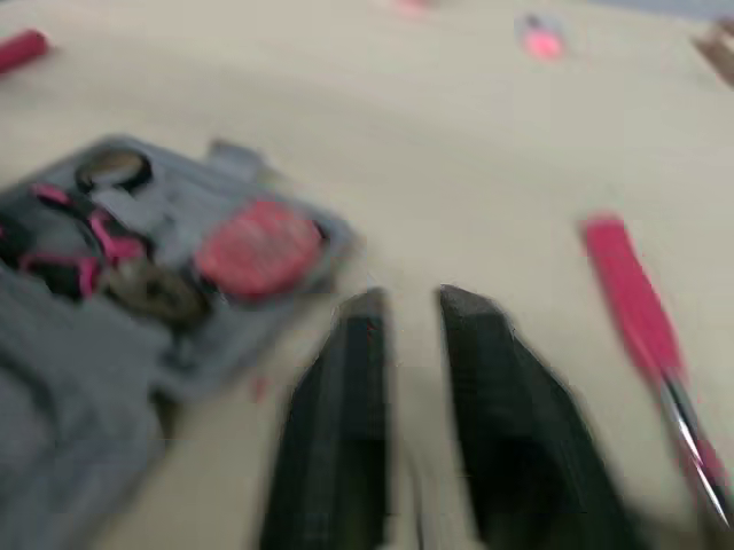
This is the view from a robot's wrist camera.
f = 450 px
is the surface at (170, 235) closer than 30 centimetres to the camera
Answer: yes
Depth estimate for the surface at (79, 484), please. [centimeters] No need to be exact. Spell it out.
Answer: sixteen centimetres
Which is the more distant of the surface at (55, 244) and the surface at (70, 393)?
Answer: the surface at (55, 244)
Depth reading at the surface at (67, 382), in centimeters? No need to be exact. Spell it out.
Answer: eighteen centimetres
Estimate the real-world distance between the surface at (67, 382) and the surface at (170, 235). [centimeters] No need to be exact. Spell it out.
Answer: ten centimetres
What is the depth value of the surface at (599, 248), in centimeters? No need to be exact. Spell it out.
Answer: twenty-five centimetres
Give me the depth of the surface at (246, 390). [centimeters] No need to be exact. Spell it out.
Answer: nineteen centimetres
